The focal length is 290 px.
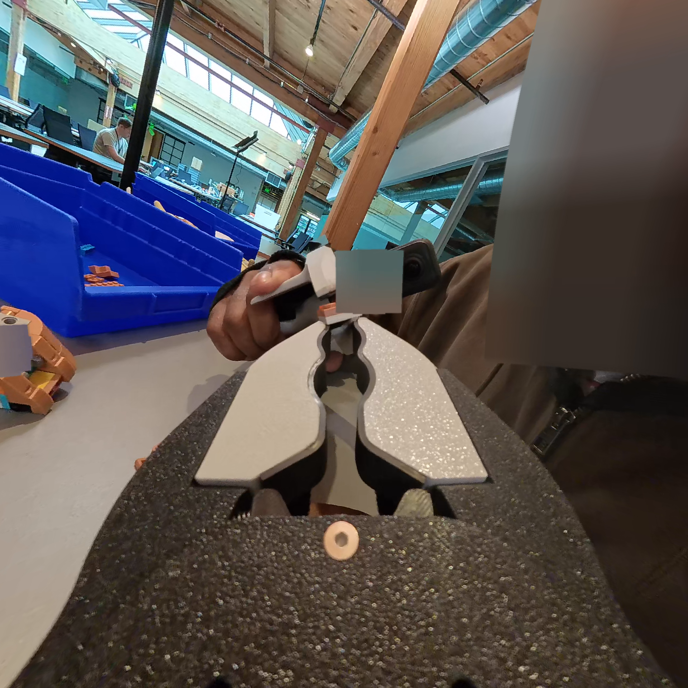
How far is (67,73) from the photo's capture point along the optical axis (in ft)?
16.059

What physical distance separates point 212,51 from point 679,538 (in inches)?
265.18

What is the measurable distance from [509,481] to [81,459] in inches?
8.36

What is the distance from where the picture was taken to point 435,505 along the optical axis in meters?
0.062

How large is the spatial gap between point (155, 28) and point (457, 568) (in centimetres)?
177.7

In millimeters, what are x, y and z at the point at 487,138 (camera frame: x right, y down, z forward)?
(1414, -2030, 2852)

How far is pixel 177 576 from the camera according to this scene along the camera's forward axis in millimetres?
45

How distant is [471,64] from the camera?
320.2 cm

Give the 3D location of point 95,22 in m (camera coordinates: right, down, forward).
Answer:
(-3.791, -4.914, 4.410)

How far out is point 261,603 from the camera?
0.043m

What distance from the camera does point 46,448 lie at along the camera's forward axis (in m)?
0.160

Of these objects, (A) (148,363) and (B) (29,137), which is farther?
(B) (29,137)

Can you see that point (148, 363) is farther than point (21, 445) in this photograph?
Yes

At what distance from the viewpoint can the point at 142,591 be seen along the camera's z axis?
4.4 centimetres

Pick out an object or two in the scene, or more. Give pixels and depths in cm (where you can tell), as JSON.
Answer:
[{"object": "partly built orange lego model", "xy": [35, 366]}, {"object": "grey bench", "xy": [93, 465], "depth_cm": 16.2}, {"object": "blue parts bin", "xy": [123, 297], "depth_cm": 25.3}]

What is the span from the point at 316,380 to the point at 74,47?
8.081 metres

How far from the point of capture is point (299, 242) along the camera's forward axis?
489.2 cm

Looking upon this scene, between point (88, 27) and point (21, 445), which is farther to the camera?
point (88, 27)
